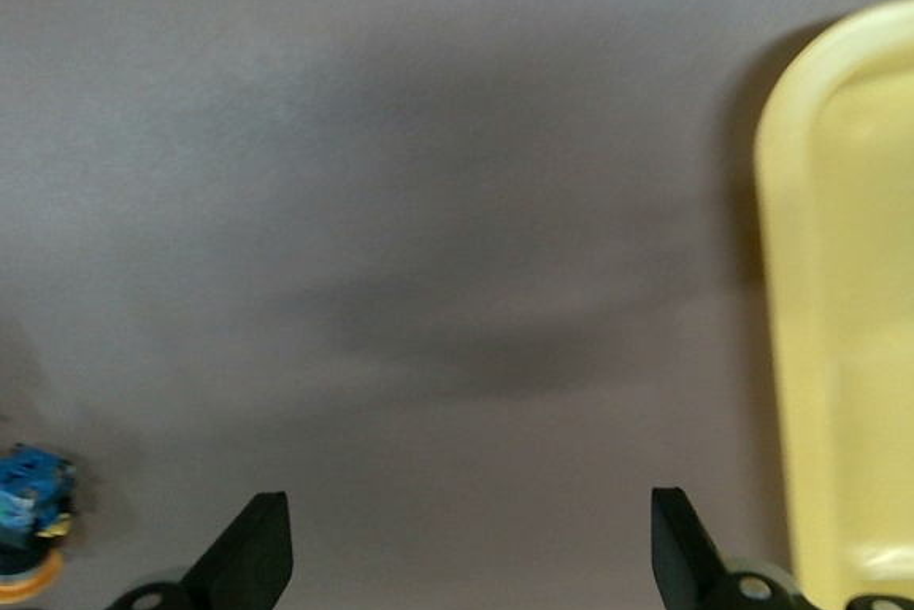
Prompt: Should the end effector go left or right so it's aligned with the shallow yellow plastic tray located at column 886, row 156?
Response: Right.

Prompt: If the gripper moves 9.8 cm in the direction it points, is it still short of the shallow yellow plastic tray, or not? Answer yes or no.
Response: No.

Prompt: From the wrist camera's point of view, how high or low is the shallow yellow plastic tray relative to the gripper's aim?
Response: Up: 9.5 cm.

